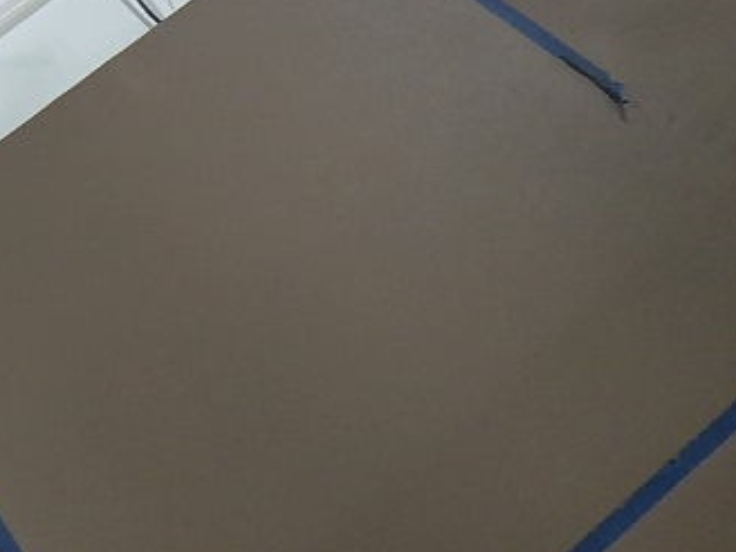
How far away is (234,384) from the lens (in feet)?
1.749

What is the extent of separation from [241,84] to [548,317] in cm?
23.1

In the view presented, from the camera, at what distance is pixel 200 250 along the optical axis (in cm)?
57.1

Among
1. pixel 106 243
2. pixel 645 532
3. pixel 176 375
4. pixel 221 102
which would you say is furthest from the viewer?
pixel 221 102

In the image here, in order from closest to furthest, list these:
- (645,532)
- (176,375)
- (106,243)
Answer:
(645,532)
(176,375)
(106,243)

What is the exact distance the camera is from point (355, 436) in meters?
0.515

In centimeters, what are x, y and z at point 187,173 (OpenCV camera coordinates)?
(-10.4, -5.9, 59.6)

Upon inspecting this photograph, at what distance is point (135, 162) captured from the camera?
0.603 m

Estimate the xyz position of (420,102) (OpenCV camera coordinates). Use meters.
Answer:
(0.030, -0.099, 0.604)

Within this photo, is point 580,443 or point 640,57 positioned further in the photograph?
point 640,57

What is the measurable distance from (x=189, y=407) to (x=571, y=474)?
18.7cm

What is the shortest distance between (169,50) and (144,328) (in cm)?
19.1

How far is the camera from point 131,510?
1.661 ft

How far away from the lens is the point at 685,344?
524 mm

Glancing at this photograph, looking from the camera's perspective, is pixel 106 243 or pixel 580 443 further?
pixel 106 243

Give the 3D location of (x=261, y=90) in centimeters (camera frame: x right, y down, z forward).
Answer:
(-6.3, -11.1, 61.9)

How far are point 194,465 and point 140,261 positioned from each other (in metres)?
0.124

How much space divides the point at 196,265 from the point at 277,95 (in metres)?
0.120

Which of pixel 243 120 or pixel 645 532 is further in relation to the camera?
pixel 243 120

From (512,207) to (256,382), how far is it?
0.164 meters

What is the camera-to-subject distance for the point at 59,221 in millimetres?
589

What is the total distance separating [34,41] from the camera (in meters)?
0.794

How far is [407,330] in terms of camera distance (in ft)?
1.769
